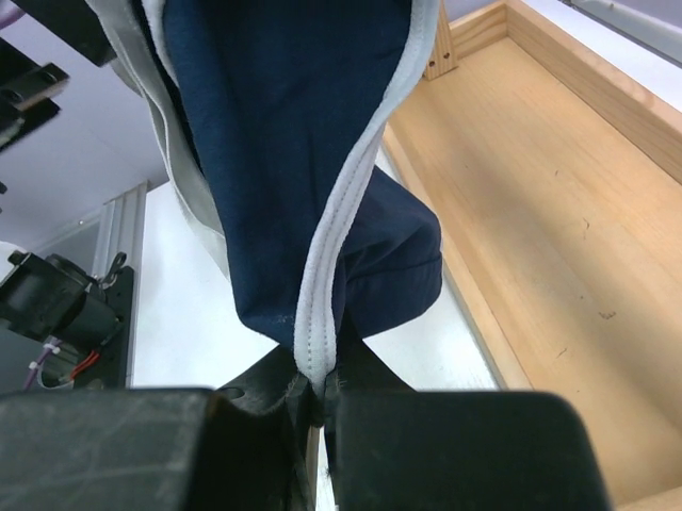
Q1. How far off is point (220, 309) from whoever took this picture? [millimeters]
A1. approximately 492 millimeters

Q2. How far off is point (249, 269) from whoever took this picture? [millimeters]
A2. approximately 116 millimeters

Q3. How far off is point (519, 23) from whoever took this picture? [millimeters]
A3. approximately 529 millimeters

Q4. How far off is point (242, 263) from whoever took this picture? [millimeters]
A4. approximately 115 millimeters

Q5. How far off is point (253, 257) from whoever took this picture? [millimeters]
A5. approximately 116 millimeters

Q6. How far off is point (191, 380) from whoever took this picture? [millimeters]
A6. approximately 450 millimeters

